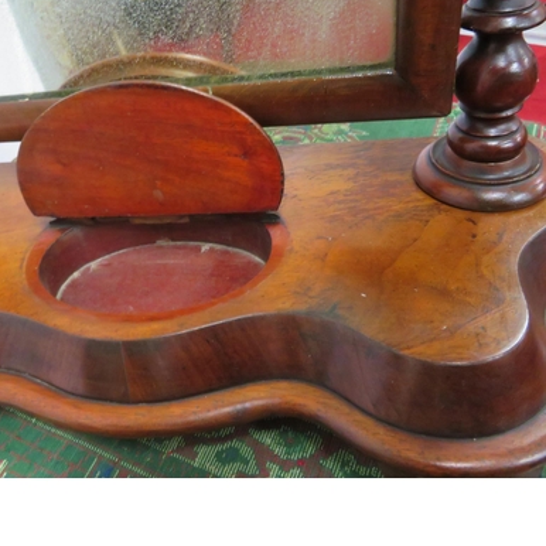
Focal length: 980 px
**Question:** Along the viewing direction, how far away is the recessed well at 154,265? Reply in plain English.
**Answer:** The recessed well at 154,265 lies at roughly 0.724 meters from the camera.

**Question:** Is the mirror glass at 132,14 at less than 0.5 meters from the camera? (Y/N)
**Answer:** N.

